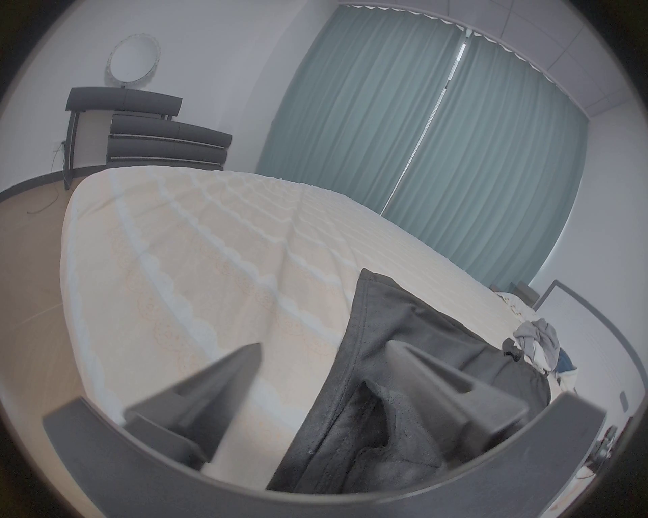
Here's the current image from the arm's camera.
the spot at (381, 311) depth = 19.7 cm
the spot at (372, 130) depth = 138.9 cm
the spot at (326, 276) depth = 22.6 cm
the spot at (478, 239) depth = 126.8 cm
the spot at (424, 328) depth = 20.4 cm
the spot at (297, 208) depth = 42.0 cm
